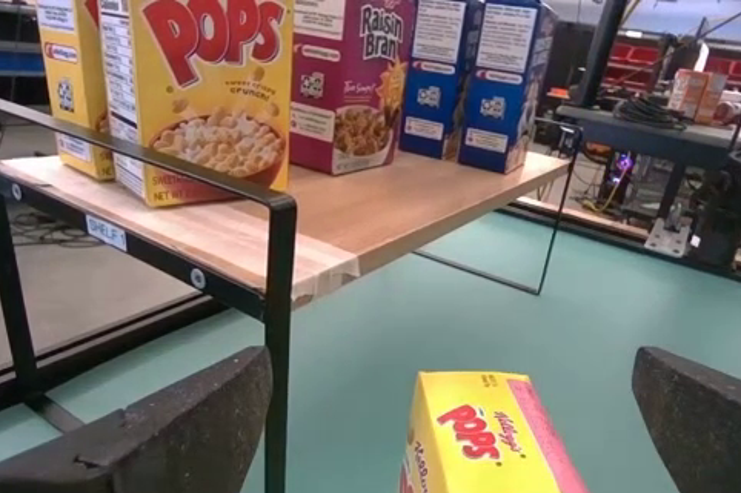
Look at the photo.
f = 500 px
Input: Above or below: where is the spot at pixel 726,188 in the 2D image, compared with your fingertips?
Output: above
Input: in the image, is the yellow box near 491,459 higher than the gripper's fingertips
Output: no
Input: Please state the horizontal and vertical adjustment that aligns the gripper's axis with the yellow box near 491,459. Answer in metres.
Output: 0.013 m right / 0.042 m down
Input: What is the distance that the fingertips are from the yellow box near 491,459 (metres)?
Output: ~0.048 m
